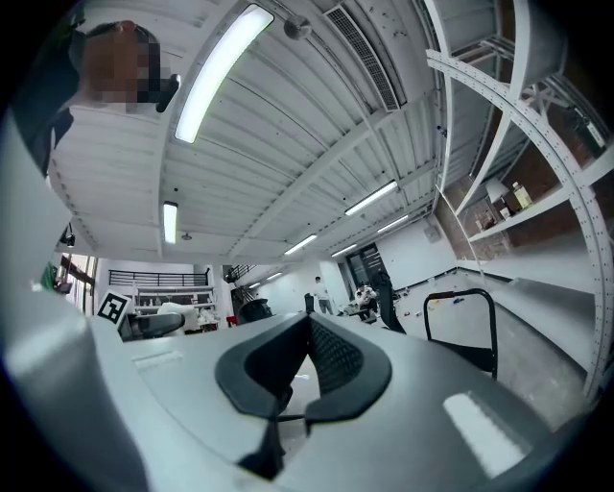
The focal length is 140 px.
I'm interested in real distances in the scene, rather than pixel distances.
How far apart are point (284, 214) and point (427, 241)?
4.848 meters

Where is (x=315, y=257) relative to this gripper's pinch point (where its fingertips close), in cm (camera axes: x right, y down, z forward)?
(7.6, 52.7, 503.1)

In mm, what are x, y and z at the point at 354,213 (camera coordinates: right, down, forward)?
(1071, -703, 3635)

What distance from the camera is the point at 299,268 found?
543.5 cm

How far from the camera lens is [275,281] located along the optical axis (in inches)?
234.58

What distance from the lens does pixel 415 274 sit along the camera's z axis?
4447 mm

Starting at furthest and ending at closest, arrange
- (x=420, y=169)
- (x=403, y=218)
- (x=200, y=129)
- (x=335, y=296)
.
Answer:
(x=335, y=296)
(x=403, y=218)
(x=420, y=169)
(x=200, y=129)

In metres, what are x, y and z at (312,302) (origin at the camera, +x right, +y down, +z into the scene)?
(-0.030, 1.851, 4.153)

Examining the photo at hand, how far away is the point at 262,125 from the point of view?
4.202 ft

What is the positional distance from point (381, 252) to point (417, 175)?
3283 millimetres

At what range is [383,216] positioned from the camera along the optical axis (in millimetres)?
4483

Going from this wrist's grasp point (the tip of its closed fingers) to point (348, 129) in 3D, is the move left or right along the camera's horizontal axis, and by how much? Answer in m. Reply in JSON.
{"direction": "right", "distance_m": 0.469}

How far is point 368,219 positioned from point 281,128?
146.99 inches

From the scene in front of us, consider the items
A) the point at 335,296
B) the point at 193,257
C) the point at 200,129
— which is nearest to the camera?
the point at 200,129

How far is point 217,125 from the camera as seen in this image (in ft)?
3.583

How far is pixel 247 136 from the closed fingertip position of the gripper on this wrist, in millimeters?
1900

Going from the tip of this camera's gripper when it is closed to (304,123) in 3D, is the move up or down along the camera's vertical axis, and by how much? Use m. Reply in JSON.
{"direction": "up", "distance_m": 1.409}

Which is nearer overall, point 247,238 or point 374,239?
point 247,238

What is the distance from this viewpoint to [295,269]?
5.551 meters

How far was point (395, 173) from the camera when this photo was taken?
254.1 cm

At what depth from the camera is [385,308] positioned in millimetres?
1265

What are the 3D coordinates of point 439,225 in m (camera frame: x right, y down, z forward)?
(4.444, -0.544, 4.096)

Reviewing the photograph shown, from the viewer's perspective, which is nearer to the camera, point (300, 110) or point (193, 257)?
point (300, 110)

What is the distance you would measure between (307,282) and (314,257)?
37.45 inches

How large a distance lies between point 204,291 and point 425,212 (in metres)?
7.301

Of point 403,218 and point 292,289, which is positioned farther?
point 292,289

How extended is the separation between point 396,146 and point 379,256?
13.249 feet
